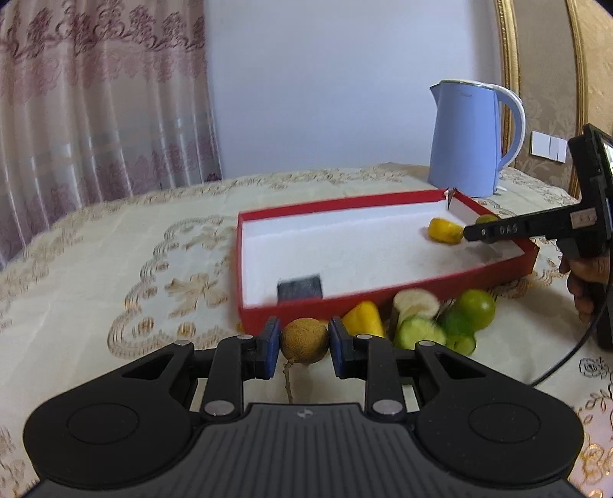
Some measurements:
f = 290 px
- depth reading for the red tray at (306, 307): 0.20 metres.
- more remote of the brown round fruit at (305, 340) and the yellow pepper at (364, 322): The yellow pepper.
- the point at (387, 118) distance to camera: 1.06 metres.
